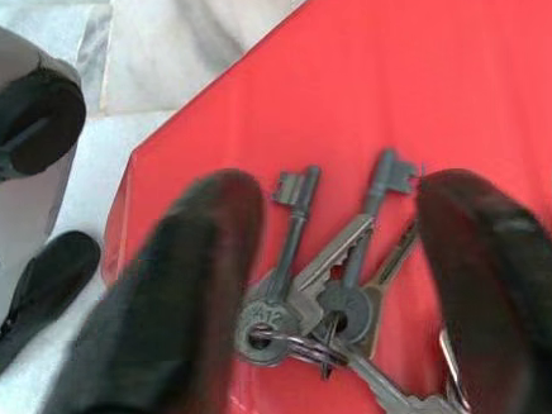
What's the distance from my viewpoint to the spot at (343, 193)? Around 0.16 metres
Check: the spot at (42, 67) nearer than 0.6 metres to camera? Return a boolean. True
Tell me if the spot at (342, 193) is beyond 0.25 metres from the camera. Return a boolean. False
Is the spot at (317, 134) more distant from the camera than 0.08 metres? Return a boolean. True
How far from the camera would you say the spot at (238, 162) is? Around 0.17 metres
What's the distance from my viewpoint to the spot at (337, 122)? Around 0.17 metres
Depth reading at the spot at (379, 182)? Around 0.16 metres
